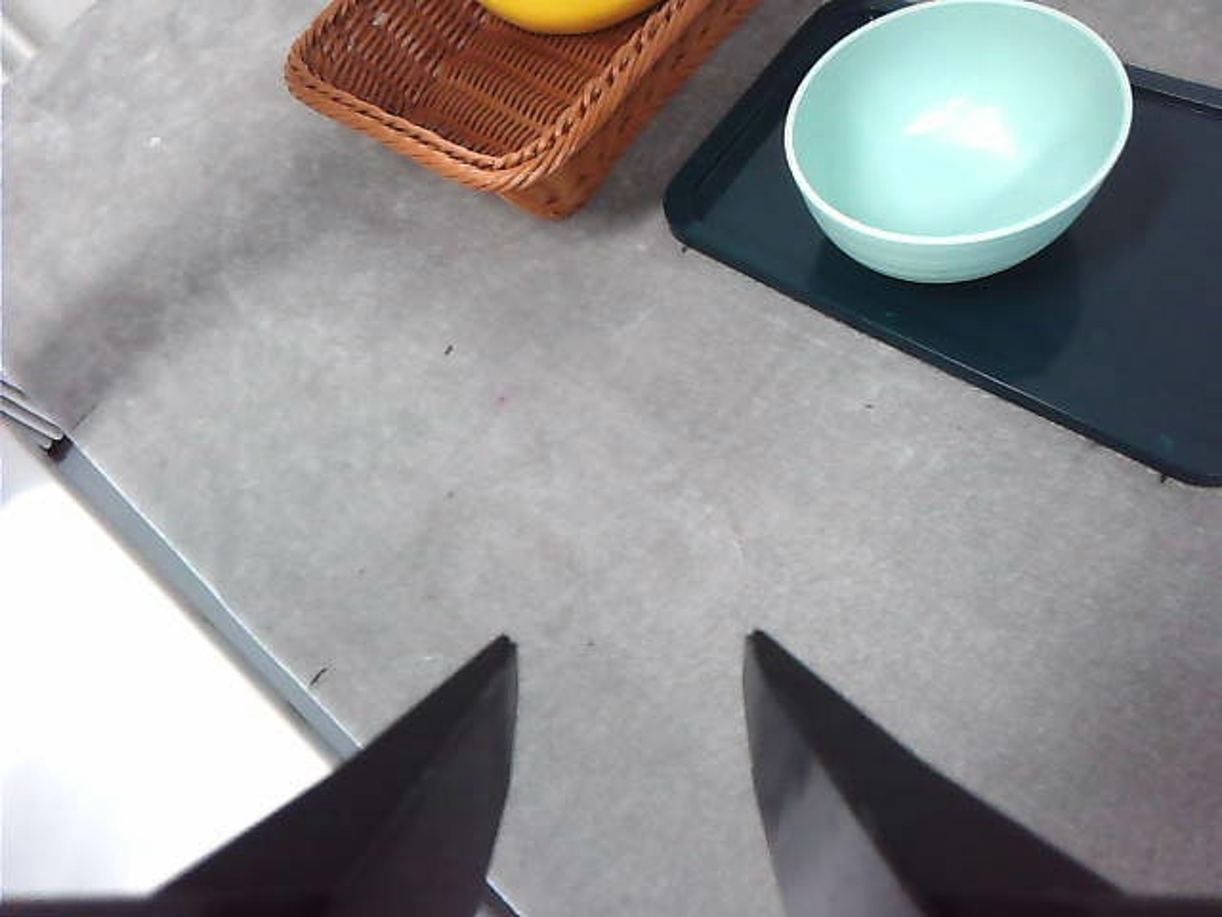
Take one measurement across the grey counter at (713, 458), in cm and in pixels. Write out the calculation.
Real size ≈ 47.2 cm
Endpoints: (92, 458), (1125, 458)
Apparent size = 1125 − 92 = 1033 px
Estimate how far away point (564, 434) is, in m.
0.373
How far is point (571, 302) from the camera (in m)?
0.405
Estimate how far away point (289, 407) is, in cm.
42.5
